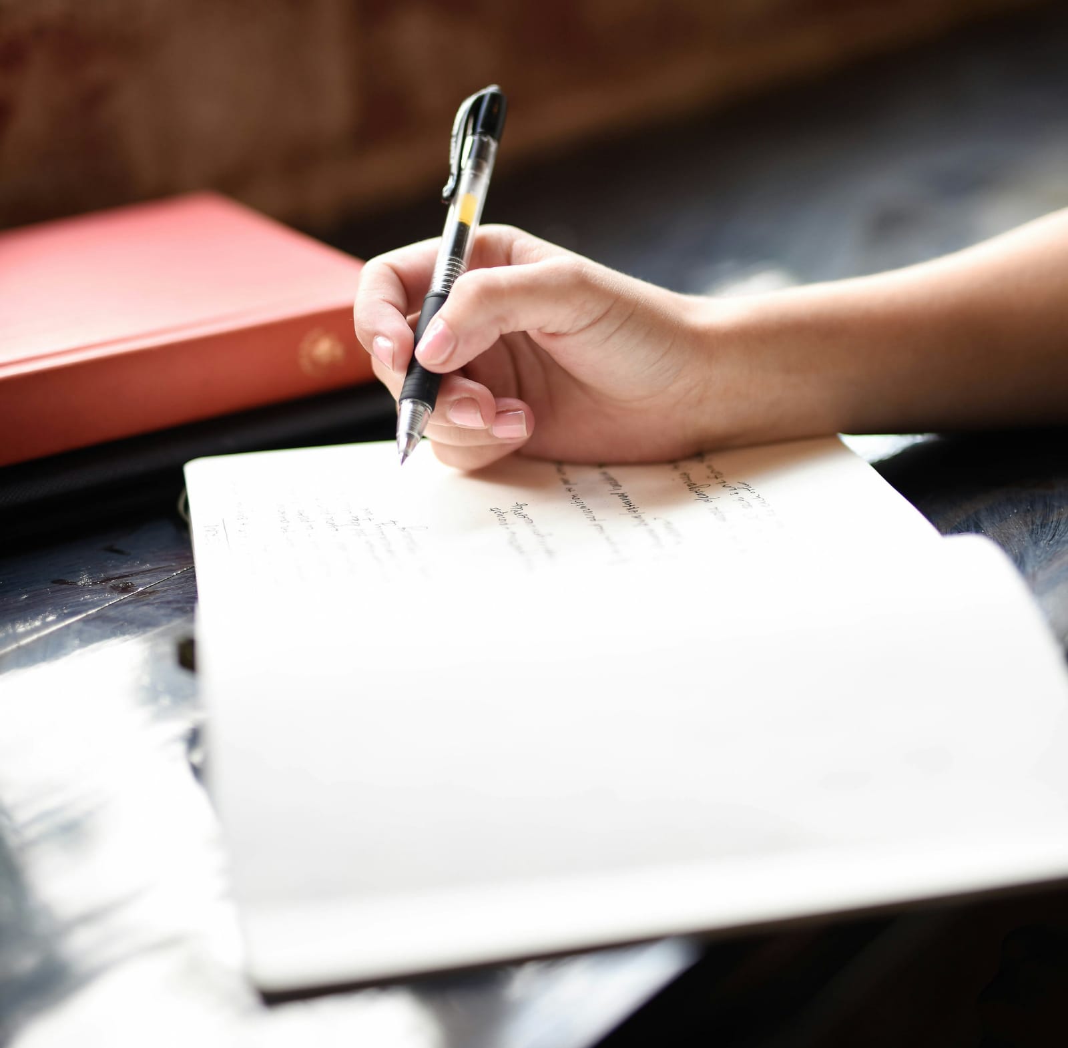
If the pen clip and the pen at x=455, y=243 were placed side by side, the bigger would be the pen.
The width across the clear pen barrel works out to 0.4 inches.
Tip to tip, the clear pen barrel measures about 2.3 inches.
